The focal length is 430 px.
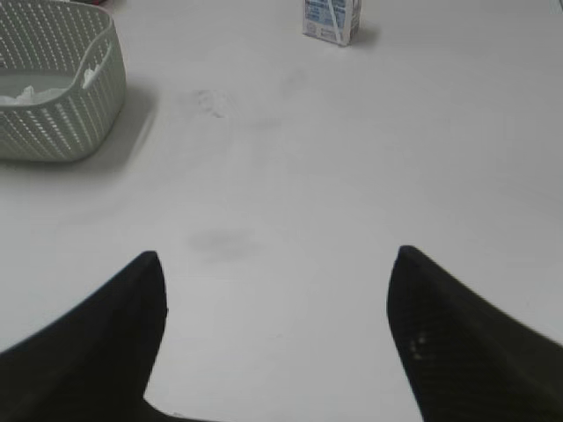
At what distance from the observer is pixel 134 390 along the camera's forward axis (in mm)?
98

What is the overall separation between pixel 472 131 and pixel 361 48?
7.55 inches

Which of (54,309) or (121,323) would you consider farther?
(54,309)

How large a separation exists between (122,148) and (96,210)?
0.089 m

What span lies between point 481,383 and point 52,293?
1.288 feet

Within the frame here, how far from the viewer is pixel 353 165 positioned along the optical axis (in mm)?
446

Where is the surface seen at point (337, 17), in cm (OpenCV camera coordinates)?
(6.7, -22.3, 54.3)

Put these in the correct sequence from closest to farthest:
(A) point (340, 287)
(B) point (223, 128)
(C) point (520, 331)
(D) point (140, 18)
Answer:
(C) point (520, 331)
(A) point (340, 287)
(B) point (223, 128)
(D) point (140, 18)

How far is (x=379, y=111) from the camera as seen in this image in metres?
0.492

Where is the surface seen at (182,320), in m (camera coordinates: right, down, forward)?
(-0.084, 0.104, 0.359)

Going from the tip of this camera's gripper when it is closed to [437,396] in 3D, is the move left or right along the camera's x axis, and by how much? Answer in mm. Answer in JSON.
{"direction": "right", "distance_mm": 34}

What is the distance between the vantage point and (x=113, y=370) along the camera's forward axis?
0.087 m

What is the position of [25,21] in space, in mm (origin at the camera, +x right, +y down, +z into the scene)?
(-298, -201, 504)

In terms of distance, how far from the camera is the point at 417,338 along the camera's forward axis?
0.102 metres

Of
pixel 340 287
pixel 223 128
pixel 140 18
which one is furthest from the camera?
pixel 140 18

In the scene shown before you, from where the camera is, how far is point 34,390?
62mm

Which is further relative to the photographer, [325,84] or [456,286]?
[325,84]

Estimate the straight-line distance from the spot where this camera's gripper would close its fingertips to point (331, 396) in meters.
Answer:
0.227

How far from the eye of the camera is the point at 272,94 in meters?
0.526

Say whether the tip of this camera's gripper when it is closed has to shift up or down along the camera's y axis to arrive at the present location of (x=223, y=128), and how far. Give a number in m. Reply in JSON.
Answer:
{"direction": "up", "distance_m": 0.102}

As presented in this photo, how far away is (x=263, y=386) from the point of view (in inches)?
12.59

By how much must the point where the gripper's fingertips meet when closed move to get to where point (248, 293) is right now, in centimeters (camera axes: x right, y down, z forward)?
(-2.9, 5.8, 24.7)

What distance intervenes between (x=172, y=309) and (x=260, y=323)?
0.250ft

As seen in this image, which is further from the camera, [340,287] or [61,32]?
[61,32]

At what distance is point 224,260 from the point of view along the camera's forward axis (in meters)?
0.391

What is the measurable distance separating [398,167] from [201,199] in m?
0.203

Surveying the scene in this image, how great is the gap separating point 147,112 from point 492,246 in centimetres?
40.2
